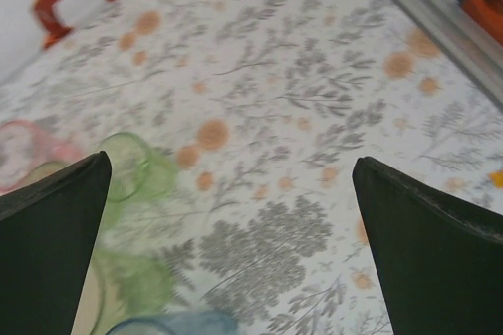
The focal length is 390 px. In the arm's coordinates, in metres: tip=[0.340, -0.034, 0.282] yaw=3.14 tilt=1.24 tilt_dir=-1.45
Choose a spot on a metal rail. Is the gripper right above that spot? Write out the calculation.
Metal rail: at (488, 65)
Spot straight below the gripper: (324, 221)
Error right in the image ≈ 0.175 m
Error up in the image ≈ 0.148 m
Image right, in the arm's axes = (cos(yaw), sin(yaw)) = (cos(3.14), sin(3.14)) = (-1.000, 0.002)
Image up, in the arm's axes = (-sin(yaw), cos(yaw)) = (-0.002, -1.000)
Move = error right × image right + error up × image up = 0.175 × (-1.000, 0.002) + 0.148 × (-0.002, -1.000) = (-0.175, -0.148) m
Goal = tip + move = (0.340, -0.034) + (-0.175, -0.148) = (0.165, -0.182) m
Length of the move = √((-0.175)² + (-0.148)²) = 0.229 m
Lined up (within 0.02 m)? 0.229 ≥ 0.02, so no
